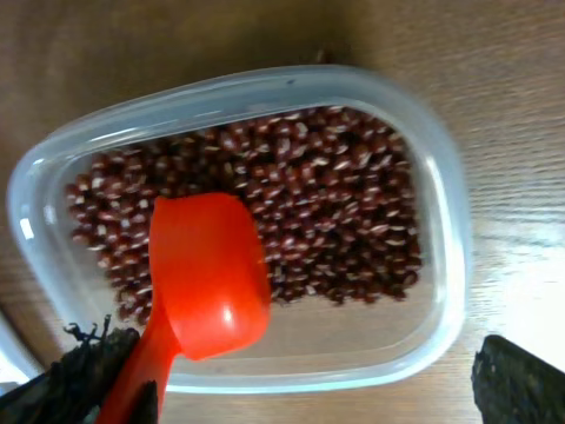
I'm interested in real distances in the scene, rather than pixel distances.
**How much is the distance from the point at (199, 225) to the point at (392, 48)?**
0.111 metres

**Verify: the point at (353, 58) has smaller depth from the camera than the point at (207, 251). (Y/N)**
N

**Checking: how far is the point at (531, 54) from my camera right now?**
0.149 metres

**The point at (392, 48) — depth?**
0.161 metres

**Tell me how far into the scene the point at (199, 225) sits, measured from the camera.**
0.126 metres

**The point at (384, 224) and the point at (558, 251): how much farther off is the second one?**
0.029 metres

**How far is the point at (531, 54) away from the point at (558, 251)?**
0.097 metres

